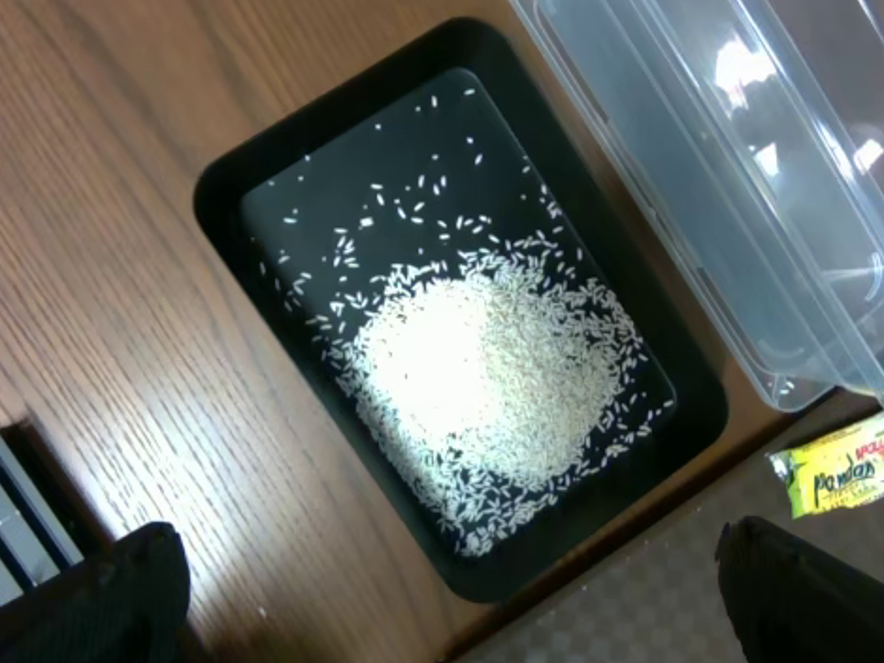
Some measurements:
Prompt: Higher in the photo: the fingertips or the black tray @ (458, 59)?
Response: The black tray @ (458, 59).

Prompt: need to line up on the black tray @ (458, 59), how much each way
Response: Right: 0.2 inches; up: 2.4 inches.

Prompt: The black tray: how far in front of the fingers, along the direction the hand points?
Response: 12.4 inches.

